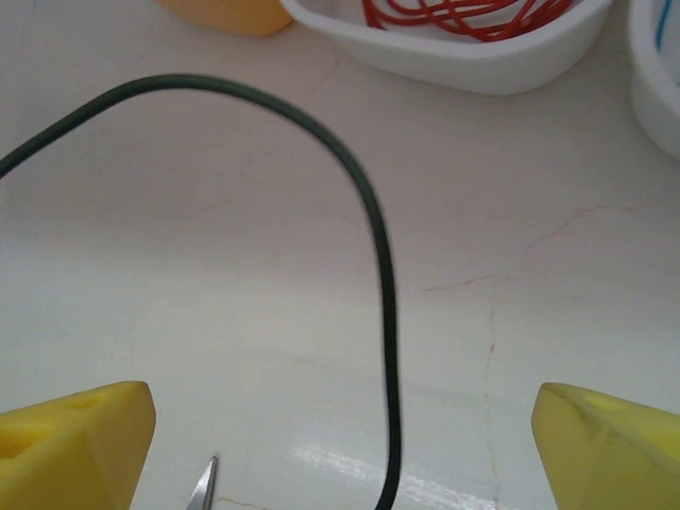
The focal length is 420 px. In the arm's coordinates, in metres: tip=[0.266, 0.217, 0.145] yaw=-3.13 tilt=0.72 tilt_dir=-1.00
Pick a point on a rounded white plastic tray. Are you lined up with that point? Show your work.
Rounded white plastic tray: pixel (511, 66)
Where the gripper would land, going straight down: (451, 351)
Error right in the picture ≈ 0.036 m
Error up in the picture ≈ 0.117 m
Picture right, in the arm's axes = (cos(yaw), sin(yaw)) = (cos(-3.13), sin(-3.13)) = (-1.000, -0.012)
Picture up, in the arm's axes = (-sin(yaw), cos(yaw)) = (0.012, -1.000)
Move = error right × picture right + error up × picture up = 0.036 × (-1.000, -0.012) + 0.117 × (0.012, -1.000) = (-0.035, -0.117) m
New position = tip + move = (0.266, 0.217) + (-0.035, -0.117) = (0.231, 0.100) m
Length of the move = √((-0.035)² + (-0.117)²) = 0.122 m
Lined up (within 0.02 m)? 0.122 ≥ 0.02, so no
